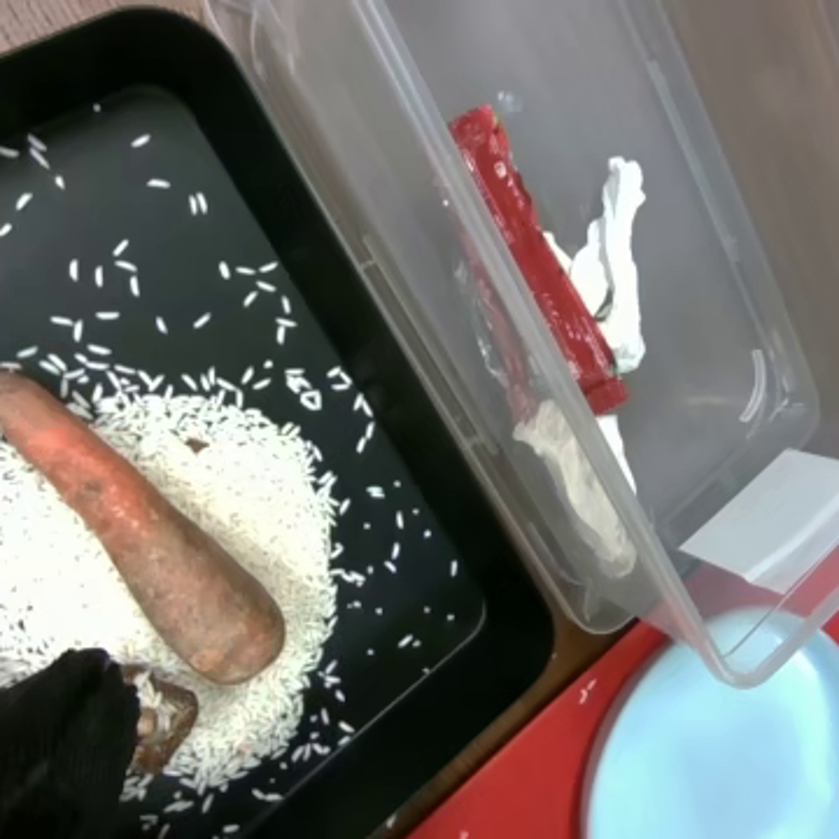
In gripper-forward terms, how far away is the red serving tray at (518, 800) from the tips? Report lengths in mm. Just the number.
164
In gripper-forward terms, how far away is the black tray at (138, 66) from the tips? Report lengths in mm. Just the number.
199
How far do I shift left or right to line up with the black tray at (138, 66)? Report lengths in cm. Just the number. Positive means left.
11.6
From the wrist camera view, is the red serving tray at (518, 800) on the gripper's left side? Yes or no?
no
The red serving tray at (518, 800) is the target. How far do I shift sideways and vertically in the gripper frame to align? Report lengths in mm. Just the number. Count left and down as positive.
(-11, 236)
